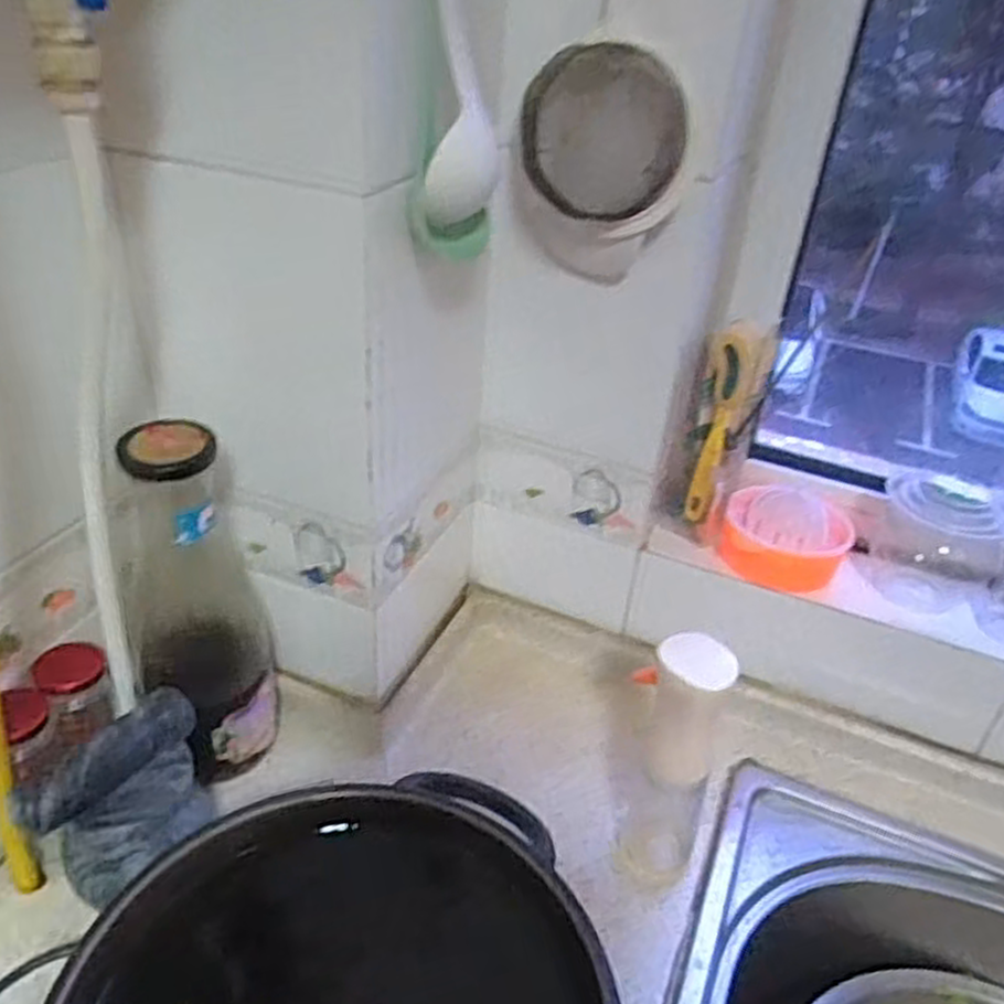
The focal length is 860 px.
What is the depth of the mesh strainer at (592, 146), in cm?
58.9
